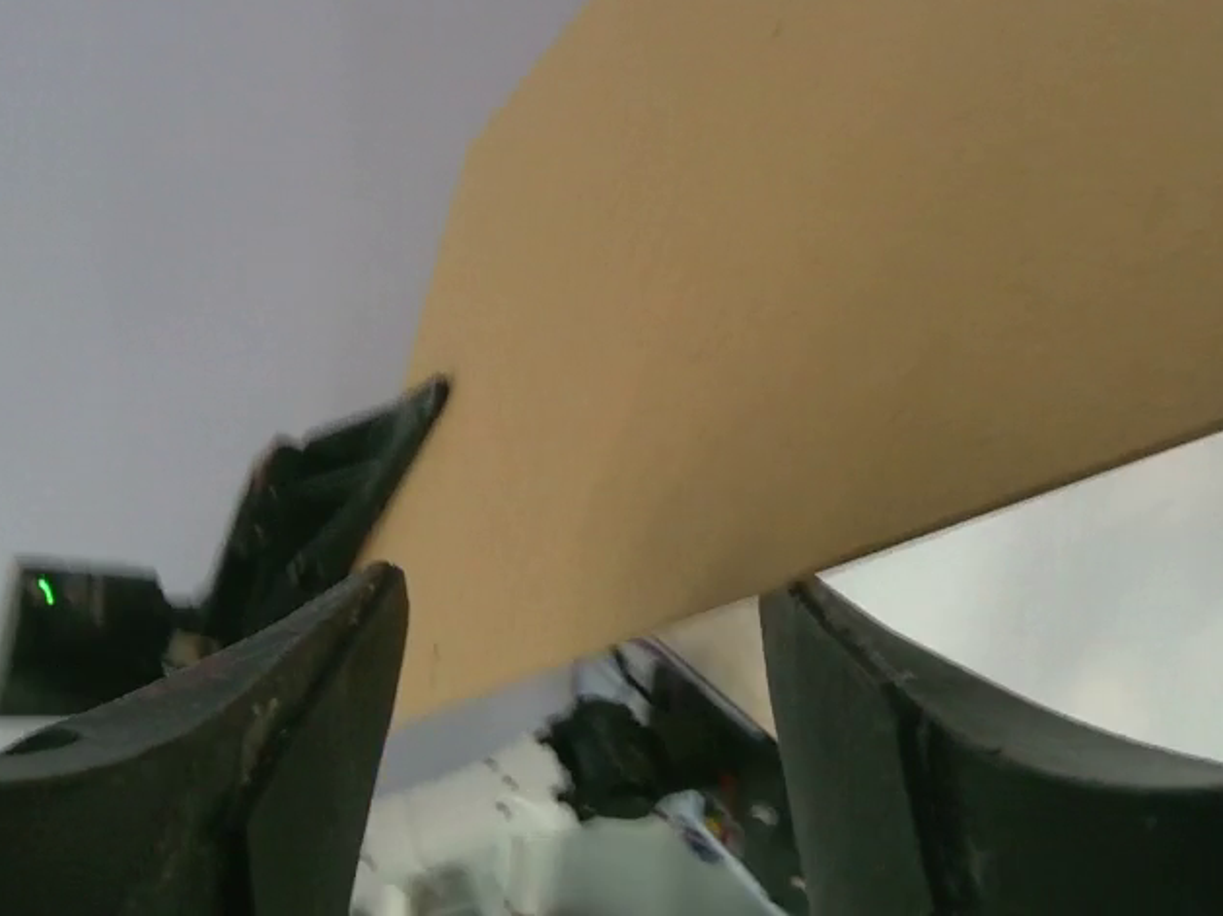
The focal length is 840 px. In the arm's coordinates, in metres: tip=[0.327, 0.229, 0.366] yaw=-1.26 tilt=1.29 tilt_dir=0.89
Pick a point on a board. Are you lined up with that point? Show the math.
Board: pixel (947, 277)
Going straight down, the gripper lands at: (670, 568)
Error right in the picture ≈ 0.046 m
Error up in the picture ≈ 0.046 m
Picture right, in the arm's axes = (cos(yaw), sin(yaw)) = (cos(-1.26), sin(-1.26)) = (0.306, -0.952)
Picture up, in the arm's axes = (-sin(yaw), cos(yaw)) = (0.952, 0.306)
Move = error right × picture right + error up × picture up = 0.046 × (0.306, -0.952) + 0.046 × (0.952, 0.306) = (0.058, -0.030) m
Target = tip + move = (0.327, 0.229) + (0.058, -0.030) = (0.385, 0.199) m
Length of the move = √(0.058² + (-0.030)²) = 0.065 m
Lined up (within 0.02 m)? 0.065 ≥ 0.02, so no
